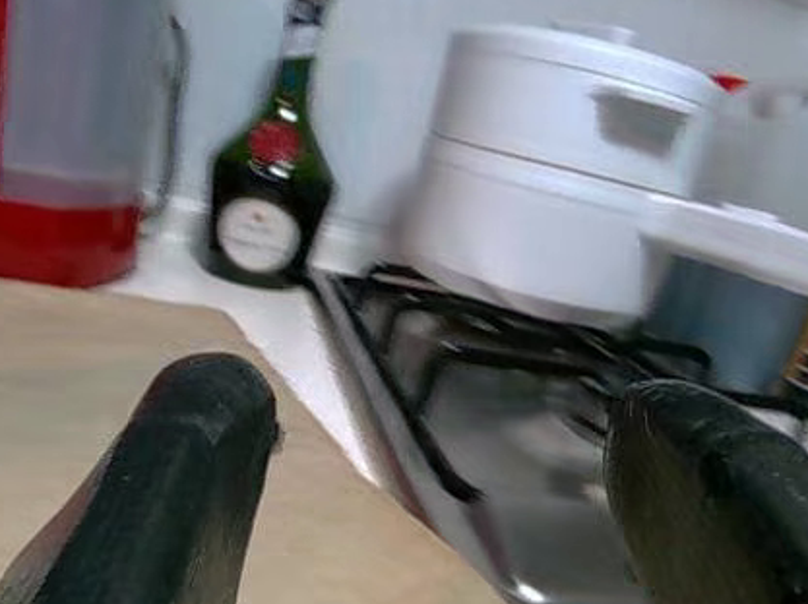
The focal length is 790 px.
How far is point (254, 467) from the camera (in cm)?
9.2
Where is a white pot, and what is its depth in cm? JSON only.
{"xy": [593, 105], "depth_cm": 47.5}
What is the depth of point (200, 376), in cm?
8.9
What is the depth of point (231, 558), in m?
0.082
